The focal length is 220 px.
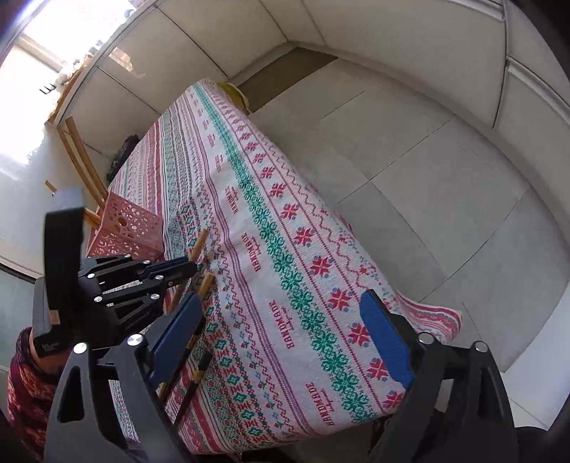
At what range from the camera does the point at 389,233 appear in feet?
1.46

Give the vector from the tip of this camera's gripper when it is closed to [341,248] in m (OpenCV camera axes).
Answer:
(0.044, -0.027, 0.032)

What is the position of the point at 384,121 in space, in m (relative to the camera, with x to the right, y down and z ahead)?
(0.303, -0.335, 0.529)

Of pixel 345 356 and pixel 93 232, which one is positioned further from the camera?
pixel 93 232

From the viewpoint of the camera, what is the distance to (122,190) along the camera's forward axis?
1.598ft

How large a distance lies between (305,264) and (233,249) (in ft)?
0.26

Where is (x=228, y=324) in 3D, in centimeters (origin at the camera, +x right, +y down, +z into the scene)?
(-4.8, 8.1, 18.5)

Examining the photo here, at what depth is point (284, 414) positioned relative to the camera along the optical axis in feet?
0.43

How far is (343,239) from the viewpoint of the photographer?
16.6 centimetres

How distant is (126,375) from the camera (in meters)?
0.05

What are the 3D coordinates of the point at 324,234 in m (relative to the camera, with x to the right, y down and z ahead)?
(0.034, -0.001, 0.170)

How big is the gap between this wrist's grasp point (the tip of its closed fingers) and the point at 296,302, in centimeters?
3.5

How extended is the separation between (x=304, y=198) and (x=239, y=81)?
3.873 feet

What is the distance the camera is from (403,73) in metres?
0.46

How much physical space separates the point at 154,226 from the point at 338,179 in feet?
1.47

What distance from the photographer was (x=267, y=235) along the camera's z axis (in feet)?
0.64

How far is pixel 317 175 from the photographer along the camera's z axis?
1.913 ft

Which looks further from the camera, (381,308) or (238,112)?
(238,112)

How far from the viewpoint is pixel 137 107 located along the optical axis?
82.3cm

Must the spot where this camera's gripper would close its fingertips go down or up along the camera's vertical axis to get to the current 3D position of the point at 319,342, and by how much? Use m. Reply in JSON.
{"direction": "down", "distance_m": 0.039}

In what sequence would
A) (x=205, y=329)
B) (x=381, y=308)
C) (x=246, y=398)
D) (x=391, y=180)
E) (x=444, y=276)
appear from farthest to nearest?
(x=391, y=180) → (x=444, y=276) → (x=205, y=329) → (x=246, y=398) → (x=381, y=308)

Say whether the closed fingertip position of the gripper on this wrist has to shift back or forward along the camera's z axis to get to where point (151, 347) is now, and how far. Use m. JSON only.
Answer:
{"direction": "back", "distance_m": 0.066}

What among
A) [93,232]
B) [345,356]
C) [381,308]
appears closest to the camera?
[381,308]

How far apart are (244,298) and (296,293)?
2.02 inches

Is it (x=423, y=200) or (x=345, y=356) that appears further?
(x=423, y=200)

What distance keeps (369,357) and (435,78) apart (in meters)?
0.65

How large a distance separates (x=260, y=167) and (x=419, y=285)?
38.7 centimetres
